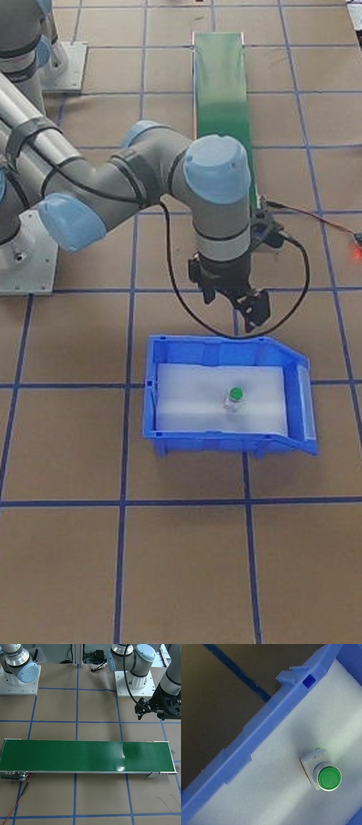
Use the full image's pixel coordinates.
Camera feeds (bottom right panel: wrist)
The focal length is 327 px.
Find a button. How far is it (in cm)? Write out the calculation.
Position in the image: (329, 778)
Edge pixels: (329, 765), (329, 790)
Span in the image = 790 - 765 = 25 px
Real span: about 2.9 cm
Depth = focal length * real span / span in the image = 327 * 2.9 / 25 = 37.9 cm
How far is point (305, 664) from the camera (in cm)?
40.4
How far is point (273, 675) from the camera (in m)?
0.408
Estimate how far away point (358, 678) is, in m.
0.408
